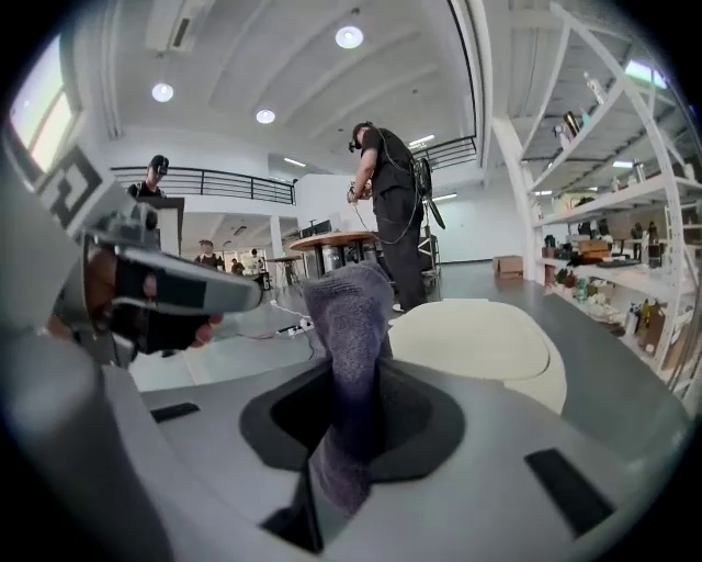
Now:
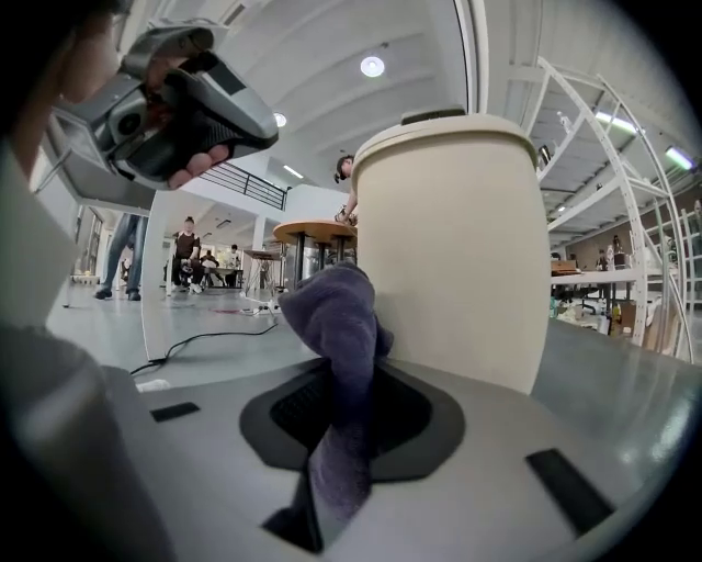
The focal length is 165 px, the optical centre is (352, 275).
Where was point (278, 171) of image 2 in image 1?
[280, 166]
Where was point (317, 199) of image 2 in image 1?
[326, 185]
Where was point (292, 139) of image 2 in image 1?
[285, 132]
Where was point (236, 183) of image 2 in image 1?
[241, 190]
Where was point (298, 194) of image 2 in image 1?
[306, 186]
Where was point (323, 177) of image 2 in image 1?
[327, 160]
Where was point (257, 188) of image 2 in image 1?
[263, 189]
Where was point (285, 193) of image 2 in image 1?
[292, 187]
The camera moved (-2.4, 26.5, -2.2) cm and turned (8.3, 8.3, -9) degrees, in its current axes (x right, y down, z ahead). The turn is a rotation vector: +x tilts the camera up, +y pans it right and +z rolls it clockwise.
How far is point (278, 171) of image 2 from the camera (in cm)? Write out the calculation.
Same point in image 1: (280, 166)
Lens distortion: too large to triangulate
Depth by eye ≈ 573.5 cm
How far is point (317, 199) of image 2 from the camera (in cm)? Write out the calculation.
Same point in image 1: (326, 185)
Lens distortion: small
Without the rotation = (326, 185) rotated by (-8.3, -8.3, 9) degrees = (316, 207)
Parallax in y = 207 − 199 = 8 px, too small to triangulate
Depth by eye ≈ 470.4 cm
